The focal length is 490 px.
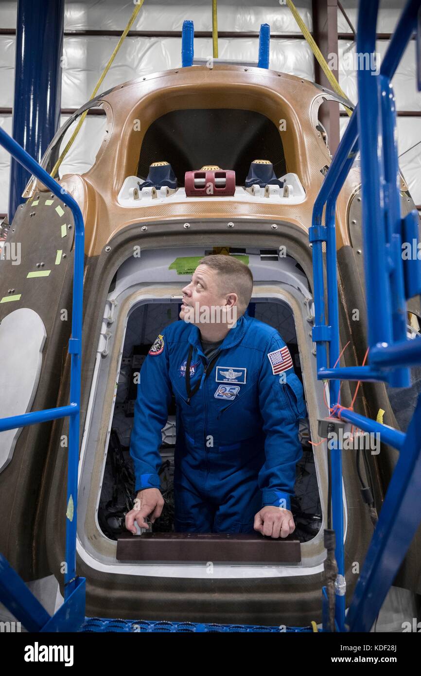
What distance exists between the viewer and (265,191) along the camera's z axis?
2.48 m

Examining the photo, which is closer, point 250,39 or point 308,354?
point 308,354

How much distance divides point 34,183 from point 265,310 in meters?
2.28

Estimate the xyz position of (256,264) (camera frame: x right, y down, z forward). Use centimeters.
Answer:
(23, -37, 243)

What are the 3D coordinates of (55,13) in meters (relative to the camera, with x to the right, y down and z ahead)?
(-1.59, -3.32, 4.98)

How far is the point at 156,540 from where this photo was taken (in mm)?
1989

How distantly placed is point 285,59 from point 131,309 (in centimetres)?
604

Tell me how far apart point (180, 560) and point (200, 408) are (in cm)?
69

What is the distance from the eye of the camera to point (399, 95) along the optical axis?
694 cm

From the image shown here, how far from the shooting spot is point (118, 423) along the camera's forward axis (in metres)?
3.81

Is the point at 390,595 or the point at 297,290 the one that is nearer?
the point at 390,595

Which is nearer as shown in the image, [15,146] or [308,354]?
[15,146]

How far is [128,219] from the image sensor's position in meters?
2.40

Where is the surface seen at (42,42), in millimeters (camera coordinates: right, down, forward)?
(-1713, -3008, 4934)

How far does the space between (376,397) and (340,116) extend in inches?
237

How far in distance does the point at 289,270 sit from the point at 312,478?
1.89m

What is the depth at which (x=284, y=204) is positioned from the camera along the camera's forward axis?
239cm

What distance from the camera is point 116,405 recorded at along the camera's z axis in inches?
151

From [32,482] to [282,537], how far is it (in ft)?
3.49

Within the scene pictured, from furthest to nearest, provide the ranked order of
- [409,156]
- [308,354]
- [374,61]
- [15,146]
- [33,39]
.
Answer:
[409,156] → [33,39] → [308,354] → [15,146] → [374,61]

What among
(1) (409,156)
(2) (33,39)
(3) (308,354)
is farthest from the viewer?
(1) (409,156)

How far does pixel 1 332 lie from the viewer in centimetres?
234
